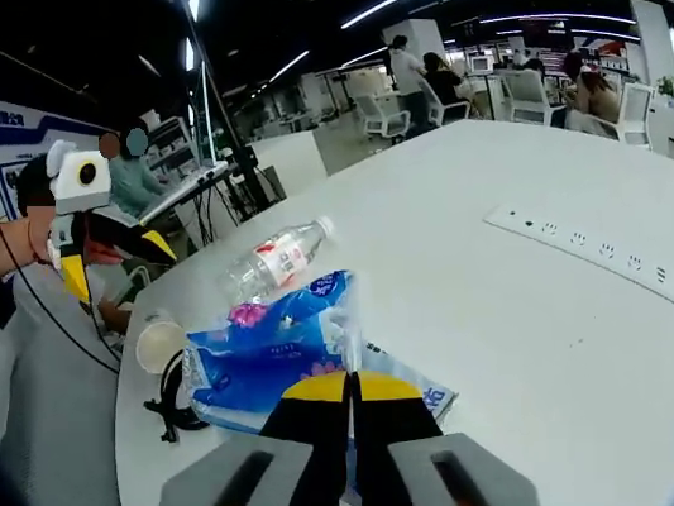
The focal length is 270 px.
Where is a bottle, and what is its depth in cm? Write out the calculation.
Pixel: (276, 261)
Edge pixels: (261, 243), (291, 276)
Apparent size = √((291 − 261)² + (276 − 243)²) = 45 px
True size ≈ 5.6 cm
Distance from the camera = focal length × true size ÷ apparent size = 270 × 5.6 ÷ 45 = 33.6 cm
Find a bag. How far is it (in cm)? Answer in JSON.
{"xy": [263, 353], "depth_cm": 13.6}
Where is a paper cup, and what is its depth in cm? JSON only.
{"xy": [159, 340], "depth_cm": 24.7}
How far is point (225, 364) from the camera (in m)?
0.145
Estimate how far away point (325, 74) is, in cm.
461.1
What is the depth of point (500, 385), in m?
0.153
